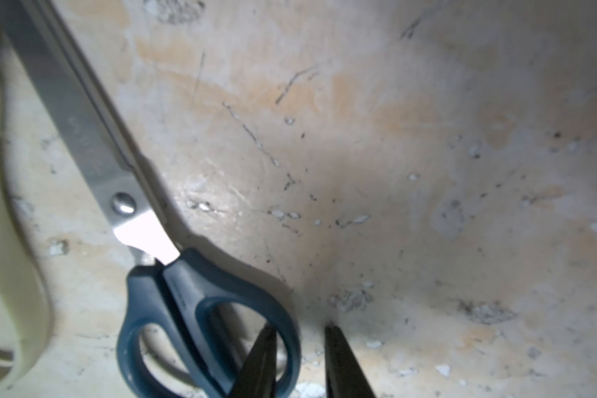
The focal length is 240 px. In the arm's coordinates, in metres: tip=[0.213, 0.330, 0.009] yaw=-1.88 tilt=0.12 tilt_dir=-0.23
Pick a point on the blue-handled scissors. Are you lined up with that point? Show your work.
Blue-handled scissors: at (178, 290)
Going straight down, the gripper lands at: (295, 341)
Offset right in the image ≈ -0.038 m
Offset up in the image ≈ 0.031 m
Image right, in the arm's axes = (cos(yaw), sin(yaw)) = (cos(-1.88), sin(-1.88)) = (-0.304, -0.953)
Image up, in the arm's axes = (-sin(yaw), cos(yaw)) = (0.953, -0.304)
Move = offset right · image right + offset up · image up = -0.038 · (-0.304, -0.953) + 0.031 · (0.953, -0.304) = (0.041, 0.027) m
New position = tip + move = (0.213, 0.330) + (0.041, 0.027) = (0.254, 0.357) m
Distance to move = √(0.041² + 0.027²) = 0.049 m
Lined up (within 0.02 m)? 0.049 ≥ 0.02, so no
